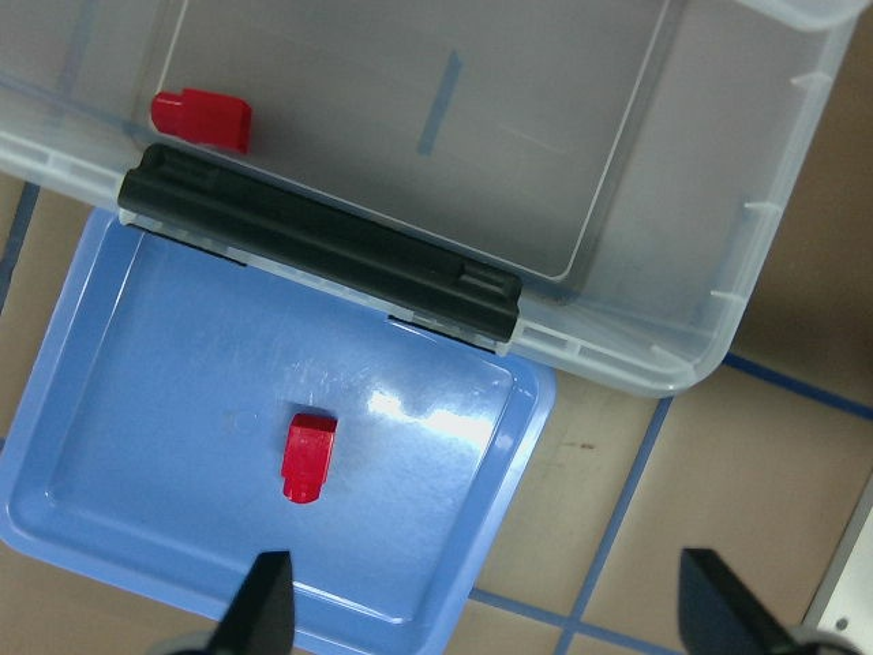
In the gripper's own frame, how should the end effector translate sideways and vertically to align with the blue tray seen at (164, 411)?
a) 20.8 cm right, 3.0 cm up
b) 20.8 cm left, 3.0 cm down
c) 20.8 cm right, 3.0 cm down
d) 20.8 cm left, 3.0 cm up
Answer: b
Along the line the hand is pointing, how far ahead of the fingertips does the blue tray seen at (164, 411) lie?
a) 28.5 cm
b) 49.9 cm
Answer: a
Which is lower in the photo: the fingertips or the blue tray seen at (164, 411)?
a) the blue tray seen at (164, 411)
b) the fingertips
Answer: b
